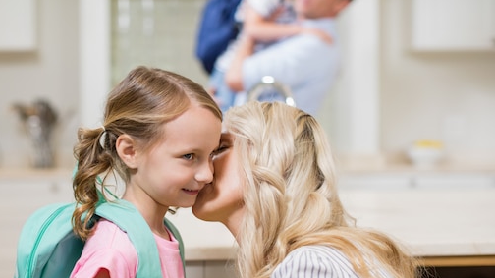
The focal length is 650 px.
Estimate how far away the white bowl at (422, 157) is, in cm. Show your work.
Edges: (406, 152), (442, 156)
Actual size ~ 24.0 cm
Apparent size = sqrt((442 - 406)**2 + (156 - 152)**2) = 36 px
Distance = focal length * actual size / apparent size = 650 * 24.0 / 36 = 433.3 cm
